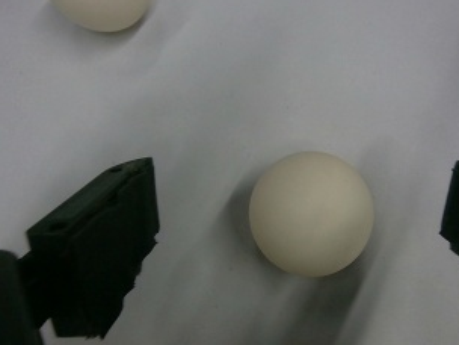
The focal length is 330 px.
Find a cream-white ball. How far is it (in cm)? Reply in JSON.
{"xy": [311, 200], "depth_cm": 9.1}
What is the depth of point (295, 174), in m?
0.095
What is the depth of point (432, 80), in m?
0.148
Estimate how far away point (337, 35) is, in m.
0.152
